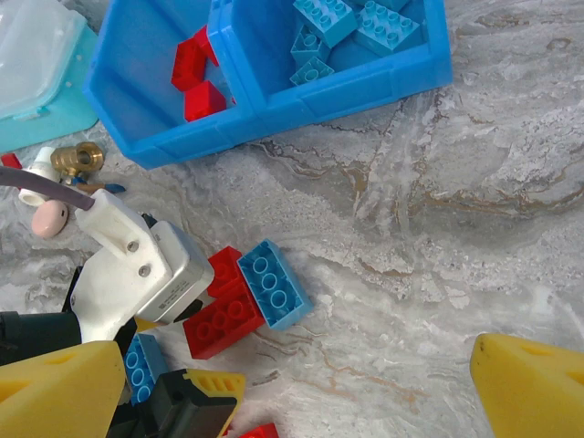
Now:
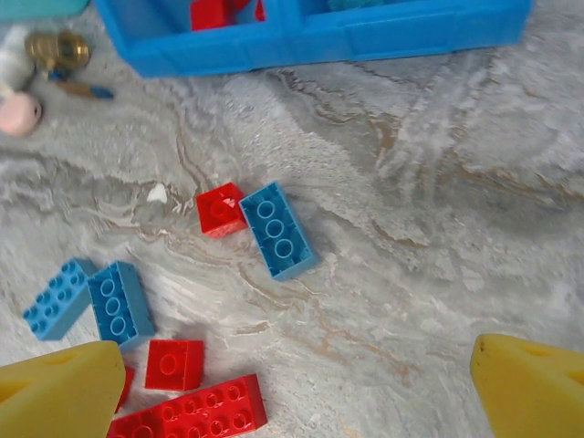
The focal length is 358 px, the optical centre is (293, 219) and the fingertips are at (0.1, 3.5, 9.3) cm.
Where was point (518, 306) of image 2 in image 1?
[505, 315]
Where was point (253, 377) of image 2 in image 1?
[270, 426]
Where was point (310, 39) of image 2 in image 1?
[276, 113]
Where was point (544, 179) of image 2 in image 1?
[504, 193]
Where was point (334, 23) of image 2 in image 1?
[293, 96]
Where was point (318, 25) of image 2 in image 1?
[279, 100]
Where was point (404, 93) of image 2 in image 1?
[368, 141]
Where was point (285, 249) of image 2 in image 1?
[280, 299]
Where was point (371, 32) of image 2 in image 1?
[325, 98]
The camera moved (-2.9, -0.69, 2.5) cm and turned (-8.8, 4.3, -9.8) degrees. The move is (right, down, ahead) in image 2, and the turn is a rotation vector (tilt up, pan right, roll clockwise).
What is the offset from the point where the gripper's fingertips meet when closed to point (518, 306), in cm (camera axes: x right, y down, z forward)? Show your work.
Match in image 1: (505, 315)
Lens distortion: small
Without the rotation = (505, 315) rotated by (8.8, -4.3, 9.8) degrees = (451, 285)
Disparity in x = 451 - 518 = -67 px
Pixels from centre = 451 - 293 = 158 px
Depth = (focal length * move right - pixels from centre * move ahead) / disparity = (358 * (-2.9) - 158 * 2.5) / (-67) = (-1038.2 - 395) / (-67) = -1433.2 / (-67) = 21.4 cm
Right of the camera ≈ 13.6 cm
Down from the camera ≈ 5.3 cm
From the fingertips = (right, down, depth) - fingertips = (13.6, 5.3, 21.4) - (0.1, 3.5, 9.3) = (13.5, 1.8, 12.1) cm
Would closing now pinch that exact spot? no
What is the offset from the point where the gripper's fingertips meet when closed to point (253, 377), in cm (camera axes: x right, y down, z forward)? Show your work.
Match in image 1: (270, 426)
Lens distortion: small
Without the rotation = (270, 426) rotated by (8.8, -4.3, 9.8) degrees = (217, 352)
Disparity in x = 217 - 253 = -36 px
Pixels from centre = 217 - 293 = -76 px
Depth = (focal length * move right - pixels from centre * move ahead) / disparity = (358 * (-2.9) - (-76) * 2.5) / (-36) = (-1038.2 - (-190)) / (-36) = -848.2 / (-36) = 23.6 cm
Right of the camera = (x - centre x) * depth / focal length = (253 - 293) * 23.6 / 358 = -2.6 cm
Down from the camera = (y - centre y) * depth / focal length = (377 - 219) * 23.6 / 358 = 10.4 cm
From the fingertips = (right, down, depth) - fingertips = (-2.6, 10.4, 23.6) - (0.1, 3.5, 9.3) = (-2.7, 6.9, 14.3) cm
Would closing now pinch that exact spot? no
